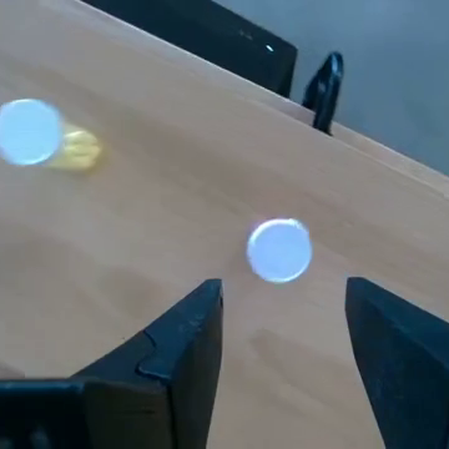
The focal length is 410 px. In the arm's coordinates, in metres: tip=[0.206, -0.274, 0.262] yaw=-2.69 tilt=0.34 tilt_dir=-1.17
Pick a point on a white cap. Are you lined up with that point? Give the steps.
White cap: pixel (278, 243)
Where the gripper would land: (276, 266)
Offset right in the picture ~ 0.001 m
Offset up in the picture ~ 0.009 m
Picture right, in the arm's axes = (cos(yaw), sin(yaw)) = (cos(-2.69), sin(-2.69)) = (-0.900, -0.436)
Picture up, in the arm's axes = (-sin(yaw), cos(yaw)) = (0.436, -0.900)
Move = offset right * picture right + offset up * picture up = 0.001 * (-0.900, -0.436) + 0.009 * (0.436, -0.900) = (0.003, -0.009) m
New position = tip + move = (0.206, -0.274) + (0.003, -0.009) = (0.209, -0.283) m
Distance to move = sqrt(0.003**2 + (-0.009)**2) = 0.009 m
Lined up (within 0.02 m)? 0.009 < 0.02, so yes
